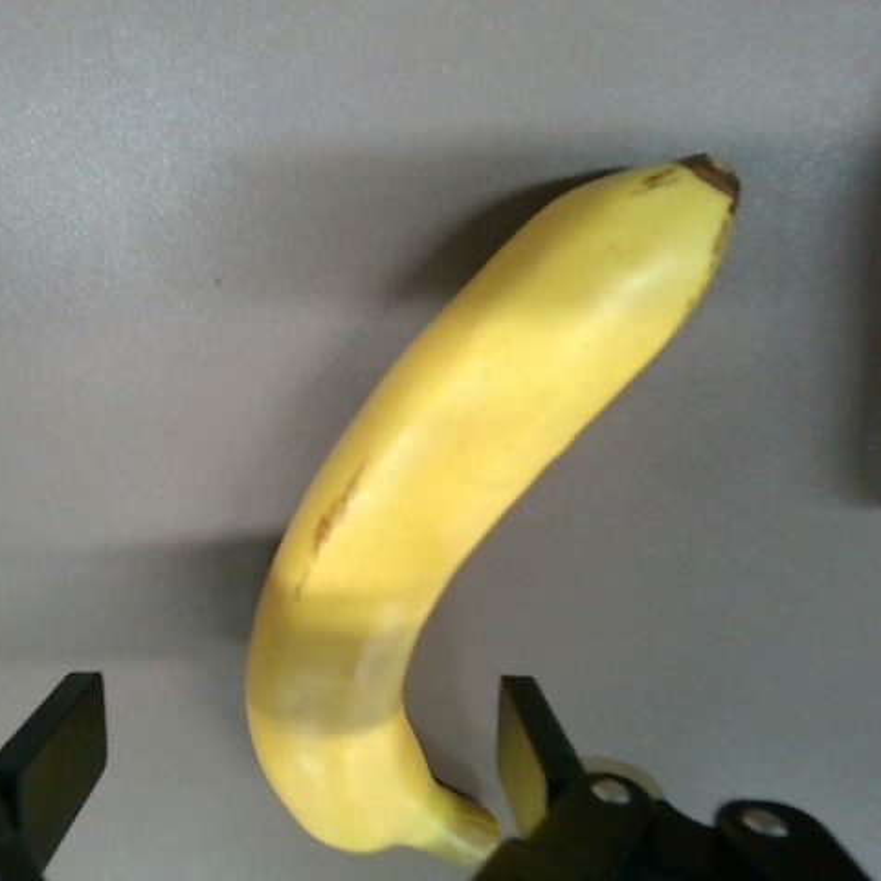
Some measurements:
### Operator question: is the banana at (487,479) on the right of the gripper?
Yes

